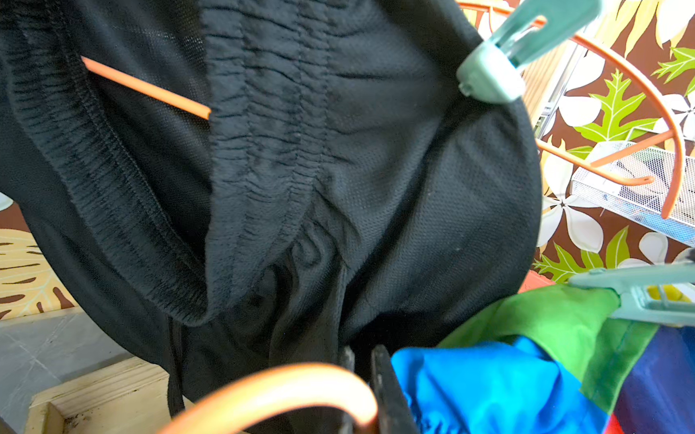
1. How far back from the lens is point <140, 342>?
Approximately 0.295 m
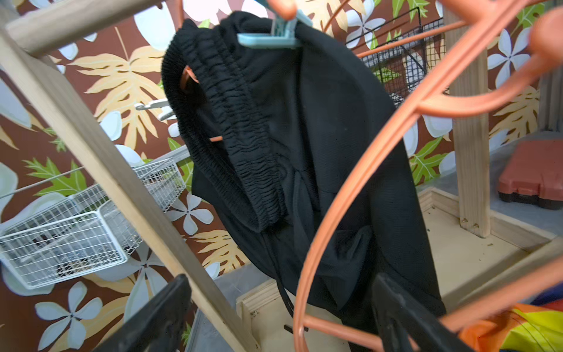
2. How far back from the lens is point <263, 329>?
Approximately 0.437 m
